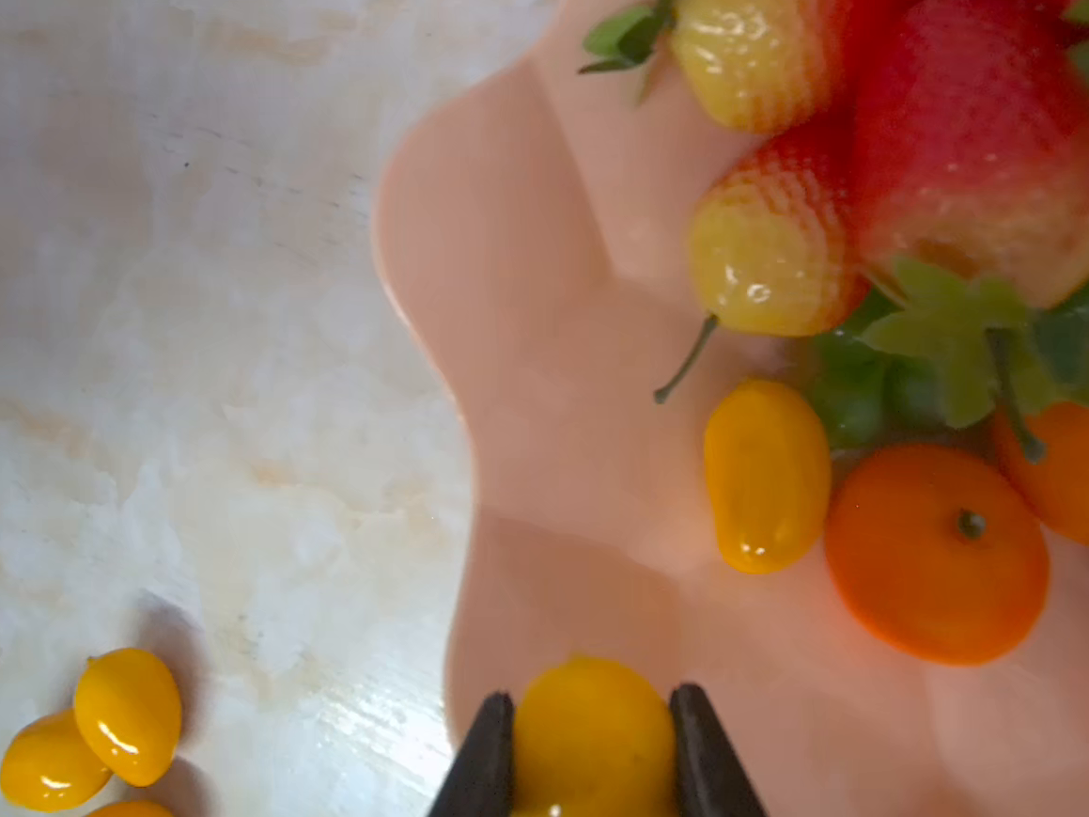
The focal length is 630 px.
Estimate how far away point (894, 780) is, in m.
0.130
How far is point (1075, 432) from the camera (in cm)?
12.3
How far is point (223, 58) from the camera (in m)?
0.216
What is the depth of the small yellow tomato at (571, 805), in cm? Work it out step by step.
Actual size: about 2.0 cm
Edge pixels: (512, 805), (676, 805)
Size in the image = 676 - 512 = 164 px
Depth = focal length * actual size / size in the image = 630 * 2.0 / 164 = 7.7 cm
